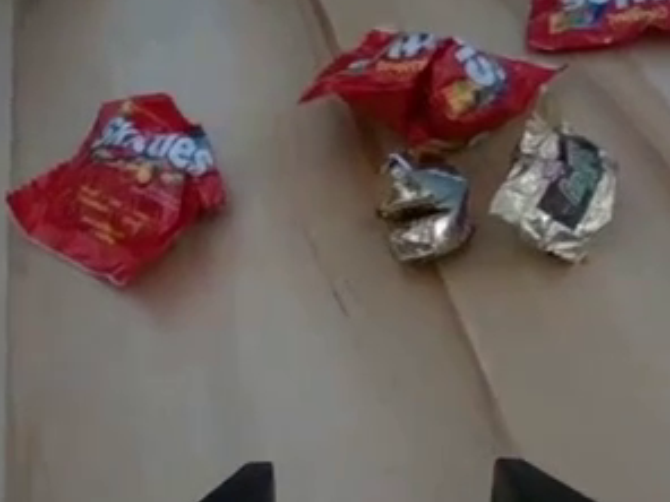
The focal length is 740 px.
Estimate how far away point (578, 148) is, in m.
0.219
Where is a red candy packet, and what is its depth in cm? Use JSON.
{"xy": [105, 211], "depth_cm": 25.2}
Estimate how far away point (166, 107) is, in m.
0.261
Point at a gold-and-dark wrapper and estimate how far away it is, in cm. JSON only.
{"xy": [553, 202], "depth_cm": 20.5}
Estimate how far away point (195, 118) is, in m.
0.283
